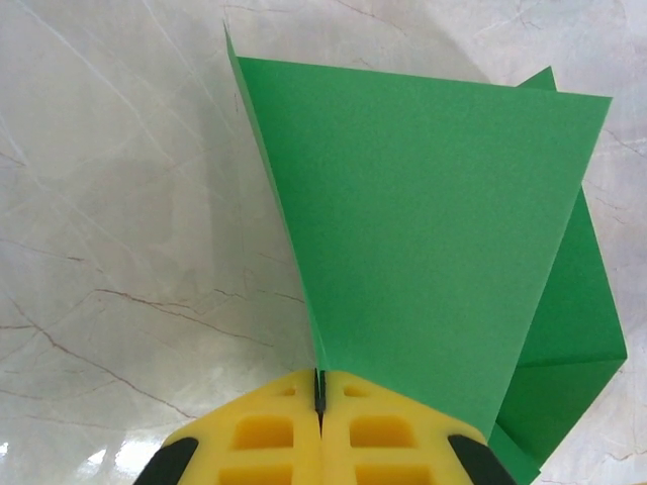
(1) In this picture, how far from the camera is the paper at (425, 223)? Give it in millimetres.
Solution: Around 115 mm
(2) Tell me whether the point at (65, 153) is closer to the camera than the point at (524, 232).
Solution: Yes
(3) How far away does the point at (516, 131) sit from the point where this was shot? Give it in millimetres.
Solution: Around 117 mm
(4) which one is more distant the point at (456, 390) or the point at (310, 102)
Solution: The point at (456, 390)
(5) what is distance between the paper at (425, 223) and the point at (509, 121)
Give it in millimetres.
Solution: Around 39 mm
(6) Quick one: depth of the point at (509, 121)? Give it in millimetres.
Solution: Around 116 mm
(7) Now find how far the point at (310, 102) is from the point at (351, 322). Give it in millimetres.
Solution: Around 63 mm
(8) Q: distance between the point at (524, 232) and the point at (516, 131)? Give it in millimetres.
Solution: Around 30 mm
